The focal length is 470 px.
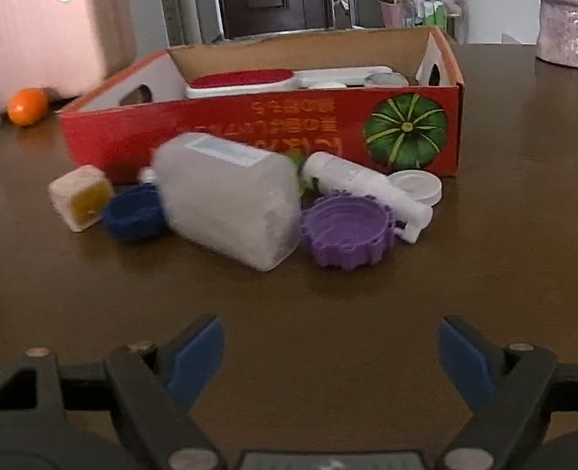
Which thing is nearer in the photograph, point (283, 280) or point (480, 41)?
point (283, 280)

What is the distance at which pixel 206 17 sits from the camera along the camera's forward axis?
4.255 metres

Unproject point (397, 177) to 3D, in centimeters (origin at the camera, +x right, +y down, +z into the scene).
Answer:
(7.3, -3.9, 31.0)

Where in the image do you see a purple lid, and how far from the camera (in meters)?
(348, 231), 0.258 meters

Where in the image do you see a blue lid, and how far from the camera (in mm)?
[135,213], 318 mm

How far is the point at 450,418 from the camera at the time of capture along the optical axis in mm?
173

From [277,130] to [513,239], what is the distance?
0.177m

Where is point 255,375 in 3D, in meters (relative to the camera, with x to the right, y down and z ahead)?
(-0.016, 0.064, 0.209)

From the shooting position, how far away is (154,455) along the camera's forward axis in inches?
2.34

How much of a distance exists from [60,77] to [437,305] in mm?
663

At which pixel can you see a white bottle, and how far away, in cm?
[364,183], 28.6 cm

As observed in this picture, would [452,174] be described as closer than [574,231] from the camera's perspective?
No

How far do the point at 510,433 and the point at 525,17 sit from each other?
1498mm

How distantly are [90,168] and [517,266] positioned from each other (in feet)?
1.035

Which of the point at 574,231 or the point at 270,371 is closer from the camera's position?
the point at 270,371

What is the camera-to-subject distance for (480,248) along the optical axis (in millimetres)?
258

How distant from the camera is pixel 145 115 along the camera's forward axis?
13.42 inches

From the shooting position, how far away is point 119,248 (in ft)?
1.020

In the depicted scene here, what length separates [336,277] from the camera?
0.258 meters

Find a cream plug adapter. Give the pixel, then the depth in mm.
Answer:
[80, 196], 325 mm

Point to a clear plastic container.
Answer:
[231,199]

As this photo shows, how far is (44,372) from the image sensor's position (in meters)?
0.078

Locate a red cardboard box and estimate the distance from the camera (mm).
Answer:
(269, 123), 327 mm
